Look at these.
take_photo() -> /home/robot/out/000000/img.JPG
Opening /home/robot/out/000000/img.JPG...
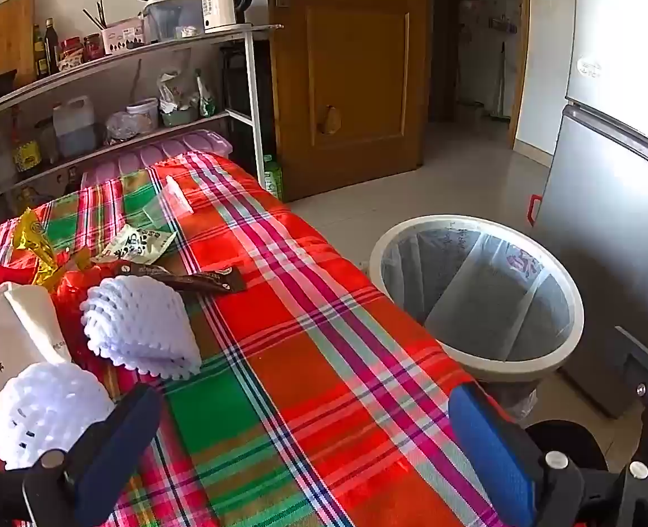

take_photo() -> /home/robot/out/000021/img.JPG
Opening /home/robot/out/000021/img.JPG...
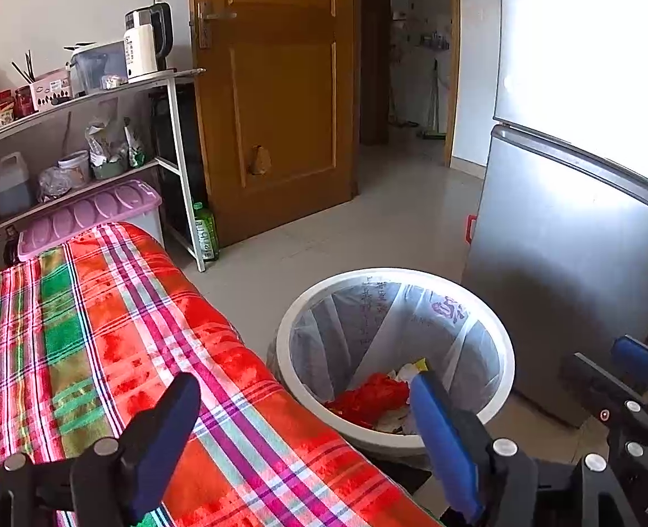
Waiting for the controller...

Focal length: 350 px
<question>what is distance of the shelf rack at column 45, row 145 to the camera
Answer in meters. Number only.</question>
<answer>0.956</answer>
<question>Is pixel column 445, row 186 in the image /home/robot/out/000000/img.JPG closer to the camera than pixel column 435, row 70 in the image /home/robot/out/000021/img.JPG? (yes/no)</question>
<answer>yes</answer>
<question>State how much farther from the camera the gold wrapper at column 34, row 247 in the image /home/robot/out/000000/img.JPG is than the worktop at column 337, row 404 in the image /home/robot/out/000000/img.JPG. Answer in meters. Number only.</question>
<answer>0.028</answer>
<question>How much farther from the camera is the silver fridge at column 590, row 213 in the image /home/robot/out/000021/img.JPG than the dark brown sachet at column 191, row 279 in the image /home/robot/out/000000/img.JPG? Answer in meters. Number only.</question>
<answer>0.274</answer>
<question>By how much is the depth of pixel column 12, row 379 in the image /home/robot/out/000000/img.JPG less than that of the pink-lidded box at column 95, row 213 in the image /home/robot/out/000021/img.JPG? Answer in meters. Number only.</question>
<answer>0.868</answer>
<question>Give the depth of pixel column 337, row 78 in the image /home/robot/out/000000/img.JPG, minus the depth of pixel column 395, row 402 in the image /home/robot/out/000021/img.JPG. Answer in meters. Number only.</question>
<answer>0.847</answer>
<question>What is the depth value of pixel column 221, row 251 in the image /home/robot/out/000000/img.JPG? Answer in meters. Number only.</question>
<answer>0.280</answer>
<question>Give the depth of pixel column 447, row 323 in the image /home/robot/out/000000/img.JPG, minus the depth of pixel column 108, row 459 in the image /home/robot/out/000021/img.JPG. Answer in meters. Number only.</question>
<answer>0.409</answer>
